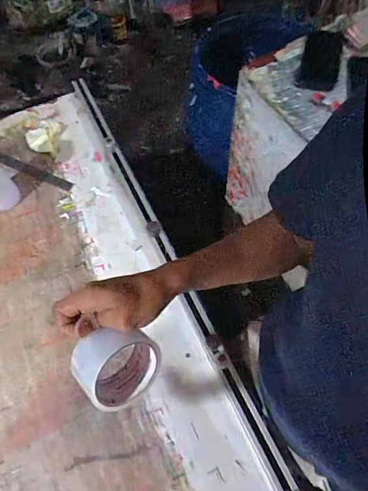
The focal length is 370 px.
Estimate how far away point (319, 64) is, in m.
0.785
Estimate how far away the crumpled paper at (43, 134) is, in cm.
107.0
